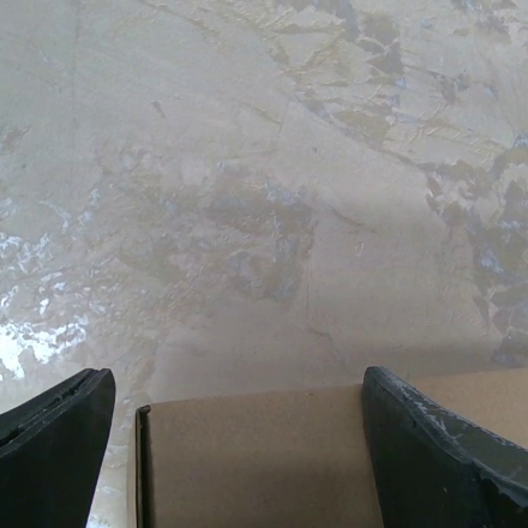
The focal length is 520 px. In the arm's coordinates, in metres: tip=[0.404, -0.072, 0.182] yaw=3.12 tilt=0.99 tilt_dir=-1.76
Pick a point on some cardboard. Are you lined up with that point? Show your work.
Cardboard: at (256, 480)
Where the gripper would land if lowered vertically: (179, 371)
Error right in the picture ≈ 0.004 m
Error up in the picture ≈ -0.027 m
Picture right, in the arm's axes = (cos(yaw), sin(yaw)) = (cos(3.12), sin(3.12)) = (-1.000, 0.022)
Picture up, in the arm's axes = (-sin(yaw), cos(yaw)) = (-0.022, -1.000)
Move = error right × picture right + error up × picture up = 0.004 × (-1.000, 0.022) + (-0.027) × (-0.022, -1.000) = (-0.003, 0.027) m
Target = tip + move = (0.404, -0.072) + (-0.003, 0.027) = (0.401, -0.045) m
Length of the move = √((-0.003)² + 0.027²) = 0.027 m
Lined up (within 0.02 m)? 0.027 ≥ 0.02, so no
